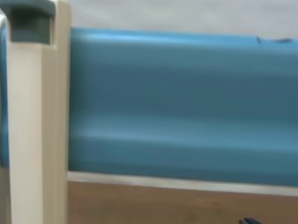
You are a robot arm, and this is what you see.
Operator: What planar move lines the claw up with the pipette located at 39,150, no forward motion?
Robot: left by 3.1 centimeters, then up by 1.0 centimeters
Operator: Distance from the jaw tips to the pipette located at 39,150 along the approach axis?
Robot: 3.0 centimeters
